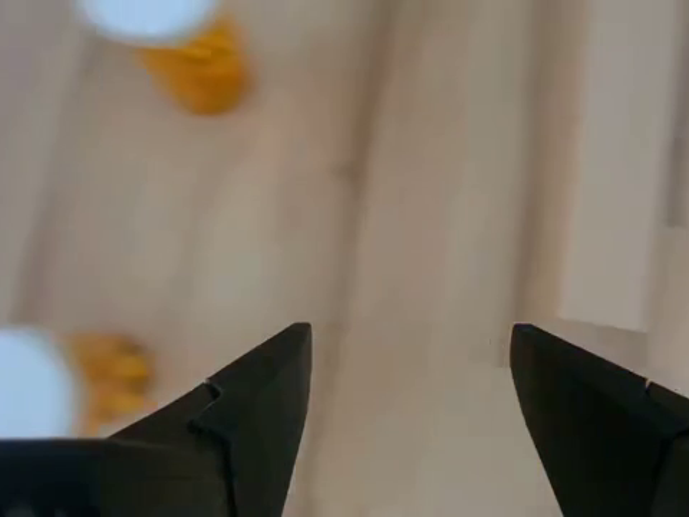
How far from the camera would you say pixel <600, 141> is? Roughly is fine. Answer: 0.21 m
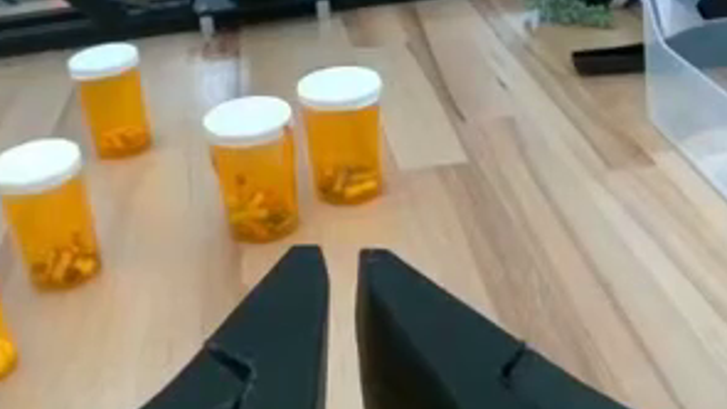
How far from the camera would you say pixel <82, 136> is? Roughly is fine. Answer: 0.55 m
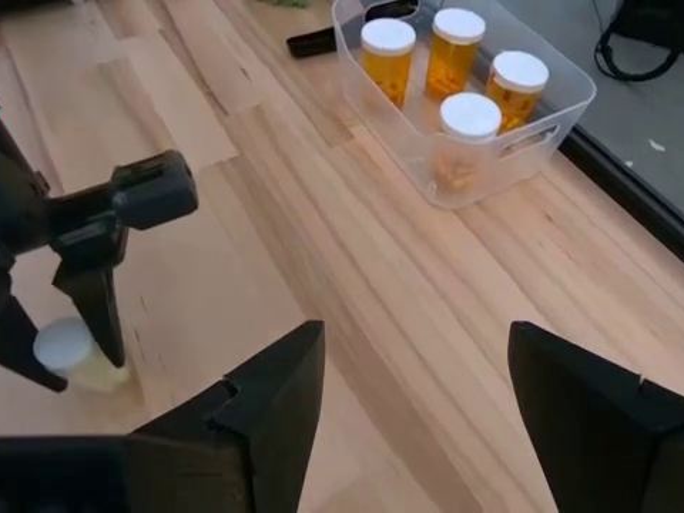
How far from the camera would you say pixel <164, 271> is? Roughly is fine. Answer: 0.34 m
